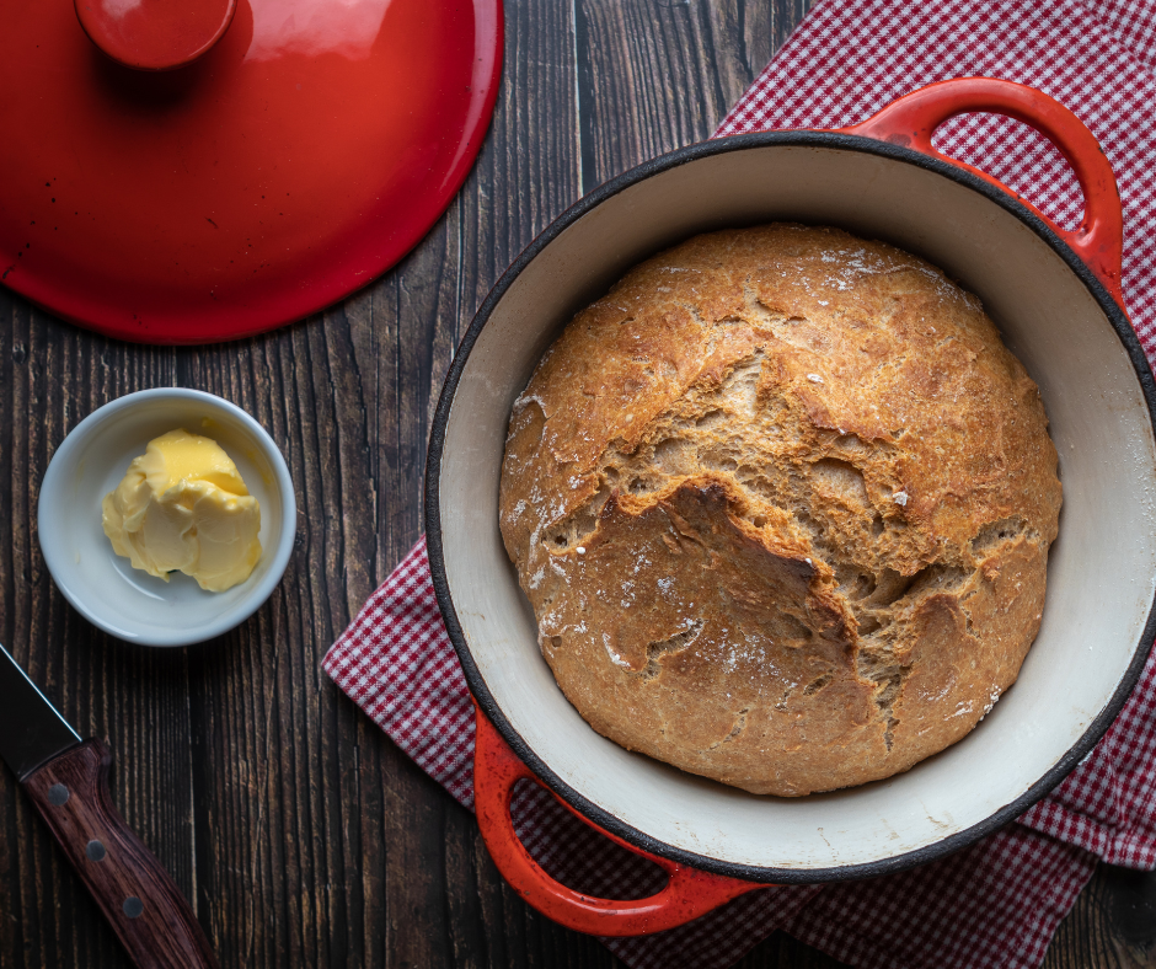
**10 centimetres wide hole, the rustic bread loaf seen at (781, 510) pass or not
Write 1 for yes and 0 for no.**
0

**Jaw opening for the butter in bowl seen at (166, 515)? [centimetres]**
9.9 centimetres

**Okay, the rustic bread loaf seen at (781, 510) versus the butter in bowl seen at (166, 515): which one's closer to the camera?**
The rustic bread loaf

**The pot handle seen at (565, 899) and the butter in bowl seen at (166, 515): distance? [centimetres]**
20.4 centimetres

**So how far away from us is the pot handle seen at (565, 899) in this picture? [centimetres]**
37.7 centimetres

